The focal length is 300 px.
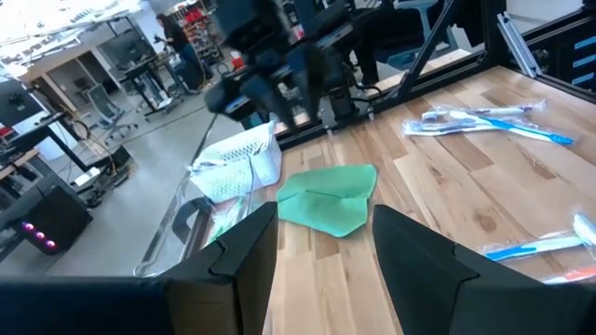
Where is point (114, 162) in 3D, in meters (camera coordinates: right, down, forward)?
(-2.333, -0.095, 3.762)

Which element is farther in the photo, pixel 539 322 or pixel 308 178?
pixel 308 178

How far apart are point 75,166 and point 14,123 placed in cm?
80.5

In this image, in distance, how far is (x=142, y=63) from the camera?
477.6 cm

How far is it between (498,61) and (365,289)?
608 millimetres

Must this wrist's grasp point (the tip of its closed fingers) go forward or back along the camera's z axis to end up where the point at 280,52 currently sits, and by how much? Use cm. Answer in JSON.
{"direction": "forward", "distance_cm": 22.1}

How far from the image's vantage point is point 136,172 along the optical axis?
3660 mm

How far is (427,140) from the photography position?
57.3cm

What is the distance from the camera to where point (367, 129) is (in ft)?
2.277

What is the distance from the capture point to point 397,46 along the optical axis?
6.413 ft

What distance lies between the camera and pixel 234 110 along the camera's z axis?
0.370 metres

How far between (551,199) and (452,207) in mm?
114

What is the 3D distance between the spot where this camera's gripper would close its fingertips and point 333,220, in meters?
0.388

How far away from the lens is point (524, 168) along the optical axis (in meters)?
0.428

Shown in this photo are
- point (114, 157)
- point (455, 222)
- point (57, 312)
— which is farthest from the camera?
point (114, 157)

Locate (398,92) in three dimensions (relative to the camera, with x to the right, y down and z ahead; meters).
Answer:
(0.232, -0.182, 0.709)

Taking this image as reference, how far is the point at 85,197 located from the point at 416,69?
3.803 metres

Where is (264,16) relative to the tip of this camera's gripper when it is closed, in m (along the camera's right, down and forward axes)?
(-0.044, -0.170, 0.185)

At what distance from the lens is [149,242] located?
91.18 inches

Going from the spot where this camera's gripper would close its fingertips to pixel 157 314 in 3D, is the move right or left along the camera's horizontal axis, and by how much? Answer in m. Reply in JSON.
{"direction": "left", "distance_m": 0.027}

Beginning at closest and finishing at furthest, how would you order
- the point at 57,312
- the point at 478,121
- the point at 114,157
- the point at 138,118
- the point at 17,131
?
the point at 57,312
the point at 478,121
the point at 17,131
the point at 114,157
the point at 138,118

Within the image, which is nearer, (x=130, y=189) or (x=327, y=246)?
(x=327, y=246)

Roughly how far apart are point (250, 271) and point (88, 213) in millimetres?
3751

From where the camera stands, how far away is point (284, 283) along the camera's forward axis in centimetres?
44.3

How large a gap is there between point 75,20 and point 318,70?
558.5 cm

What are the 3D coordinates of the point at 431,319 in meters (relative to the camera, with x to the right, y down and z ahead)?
(0.030, 0.034, 0.069)
